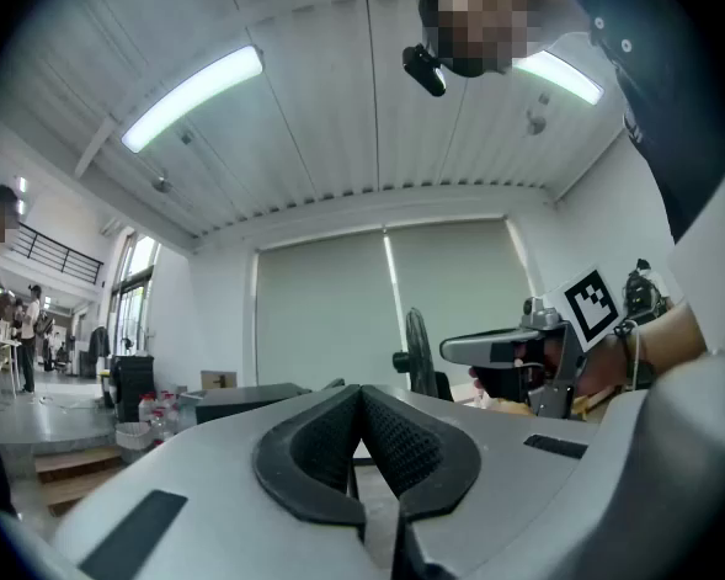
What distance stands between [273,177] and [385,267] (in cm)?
163.4

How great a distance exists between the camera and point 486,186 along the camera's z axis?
2136mm

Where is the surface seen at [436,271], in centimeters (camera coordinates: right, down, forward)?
(90.4, -22.7, 219.4)

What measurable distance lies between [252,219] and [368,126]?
1860mm

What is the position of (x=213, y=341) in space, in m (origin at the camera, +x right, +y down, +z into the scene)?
(-1.875, 0.652, 1.907)

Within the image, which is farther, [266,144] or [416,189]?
[416,189]

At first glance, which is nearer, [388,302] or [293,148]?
[293,148]

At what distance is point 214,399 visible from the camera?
475 millimetres

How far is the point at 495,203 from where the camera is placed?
2.16 meters

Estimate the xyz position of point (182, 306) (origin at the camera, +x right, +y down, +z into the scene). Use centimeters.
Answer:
(-265.2, 23.0, 207.7)

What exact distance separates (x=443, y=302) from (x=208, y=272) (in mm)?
3173

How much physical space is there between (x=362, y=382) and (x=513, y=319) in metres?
2.01

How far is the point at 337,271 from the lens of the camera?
225.5 cm

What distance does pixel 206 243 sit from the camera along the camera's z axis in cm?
224.2

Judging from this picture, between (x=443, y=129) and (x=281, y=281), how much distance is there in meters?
2.50

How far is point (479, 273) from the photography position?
2146 millimetres

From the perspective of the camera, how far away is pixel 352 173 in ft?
6.09

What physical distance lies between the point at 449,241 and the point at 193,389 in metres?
3.92

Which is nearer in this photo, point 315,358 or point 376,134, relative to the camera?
point 376,134

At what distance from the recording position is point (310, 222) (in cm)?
221.8

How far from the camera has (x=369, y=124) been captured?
4.363 feet
